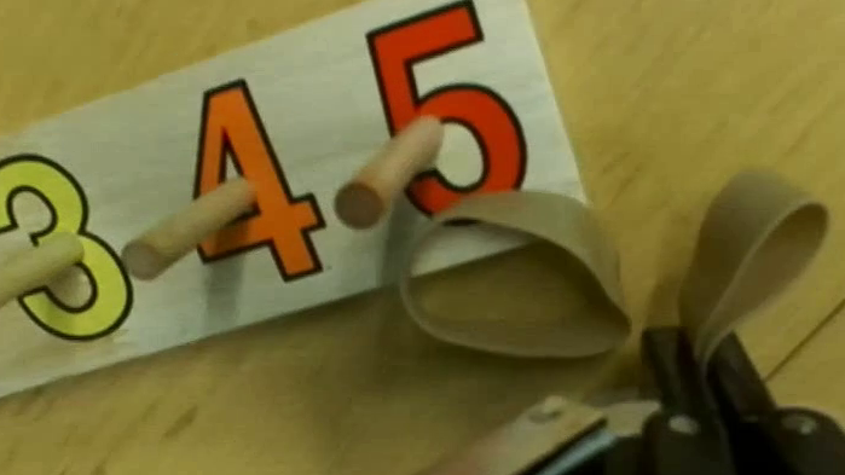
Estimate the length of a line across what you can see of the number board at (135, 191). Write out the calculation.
True span: about 5.3 cm
Edges: (104, 99), (187, 343)
Apparent span = sqrt((187 - 104)^2 + (343 - 99)^2) = 258 px
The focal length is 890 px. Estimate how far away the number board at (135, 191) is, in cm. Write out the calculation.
Depth = focal length * true span / apparent span = 890 * 5.3 / 258 = 18.3 cm
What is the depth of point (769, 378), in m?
0.195
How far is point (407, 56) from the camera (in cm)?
16.8
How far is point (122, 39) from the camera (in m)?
0.183
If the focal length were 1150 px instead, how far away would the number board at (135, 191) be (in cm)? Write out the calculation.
Depth = focal length * true span / apparent span = 1150 * 5.3 / 258 = 23.6 cm
